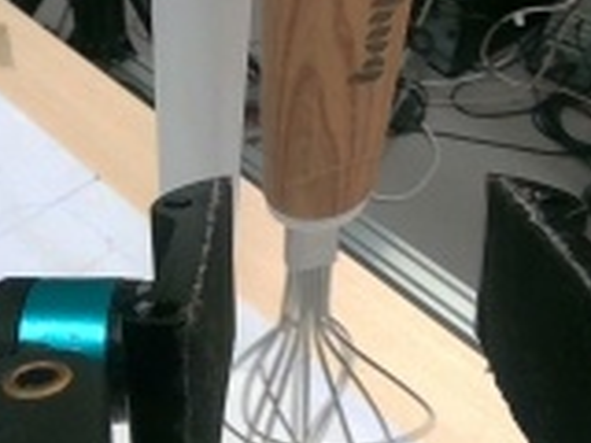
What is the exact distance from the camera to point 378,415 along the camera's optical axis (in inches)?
17.50

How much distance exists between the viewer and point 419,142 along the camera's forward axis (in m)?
1.622

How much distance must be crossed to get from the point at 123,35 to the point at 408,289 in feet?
3.749

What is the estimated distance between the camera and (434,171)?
1567mm

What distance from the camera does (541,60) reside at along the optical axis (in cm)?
174.9

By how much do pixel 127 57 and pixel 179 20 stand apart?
1.519m

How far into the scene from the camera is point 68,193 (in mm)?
541

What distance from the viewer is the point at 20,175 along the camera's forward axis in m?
0.550

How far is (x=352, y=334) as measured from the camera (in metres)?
0.489

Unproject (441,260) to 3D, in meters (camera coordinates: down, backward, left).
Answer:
(0.068, -1.416, -0.254)

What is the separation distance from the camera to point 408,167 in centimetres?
156.8

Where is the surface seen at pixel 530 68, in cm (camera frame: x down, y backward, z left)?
(-33.6, -176.4, -51.2)

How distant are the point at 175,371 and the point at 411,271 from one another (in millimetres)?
522

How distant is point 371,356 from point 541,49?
1.416 meters

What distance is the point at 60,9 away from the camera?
1676mm

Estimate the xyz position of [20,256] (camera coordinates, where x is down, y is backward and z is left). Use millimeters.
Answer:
(22, -502, 173)

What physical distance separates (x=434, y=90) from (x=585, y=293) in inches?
67.11

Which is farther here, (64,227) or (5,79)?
(5,79)
